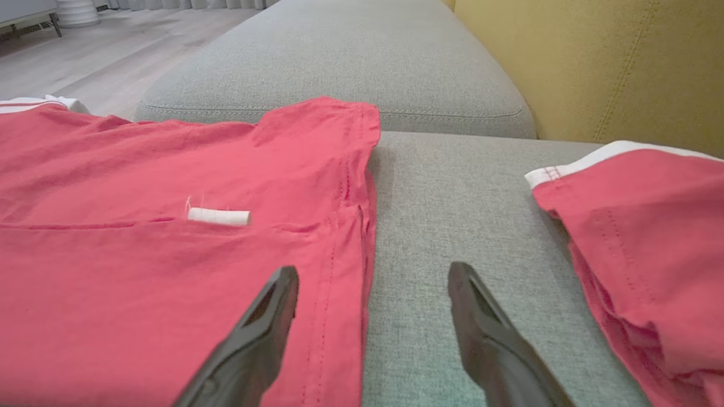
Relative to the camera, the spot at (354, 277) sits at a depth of 143 millimetres.
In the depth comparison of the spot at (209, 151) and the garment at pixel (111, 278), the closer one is the garment at pixel (111, 278).
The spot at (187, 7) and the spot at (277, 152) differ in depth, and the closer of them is the spot at (277, 152).
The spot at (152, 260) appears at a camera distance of 158 millimetres.
